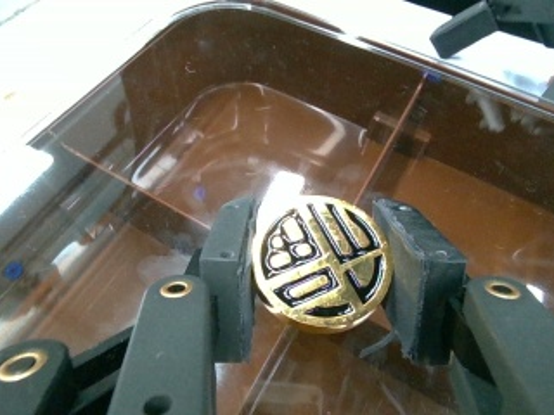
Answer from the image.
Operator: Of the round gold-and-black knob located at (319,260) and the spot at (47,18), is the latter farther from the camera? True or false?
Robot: True
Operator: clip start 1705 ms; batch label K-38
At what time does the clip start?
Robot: The clip starts at 1705 ms.
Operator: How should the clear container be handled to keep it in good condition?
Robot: Gently, without scratching or knocking it.
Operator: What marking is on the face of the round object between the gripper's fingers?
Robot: It has raised gold lines and shapes set against black recesses.
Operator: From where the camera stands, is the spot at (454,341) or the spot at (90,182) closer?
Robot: The spot at (454,341)
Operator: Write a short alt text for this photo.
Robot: A robot gripper holds a small round metallic object over a clear divided container.
